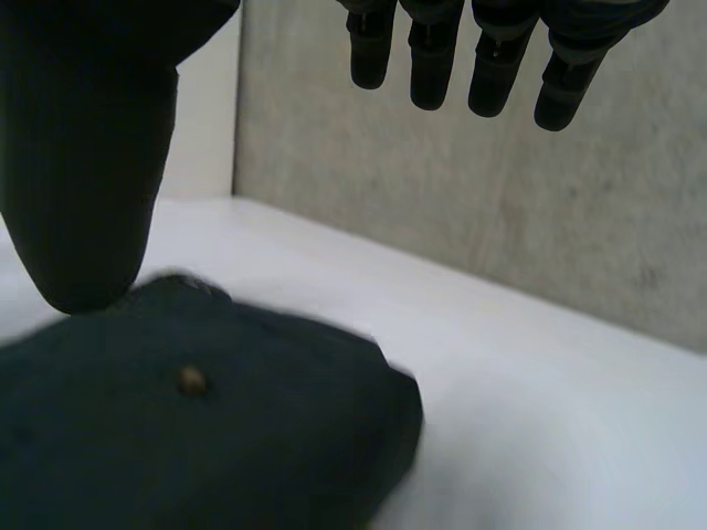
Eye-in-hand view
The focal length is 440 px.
How far from the camera would you say the spot at pixel column 431, row 438 is?

around 306 millimetres

From where this photo was taken, how far away is the spot at pixel column 411, row 486?

around 262 millimetres

Tell me how far into the scene the spot at pixel column 400, row 487 sits, measured from the camera.

around 257 millimetres

Calculate the distance from the spot at pixel column 431, row 438 to the spot at pixel column 400, row 487.

around 57 millimetres

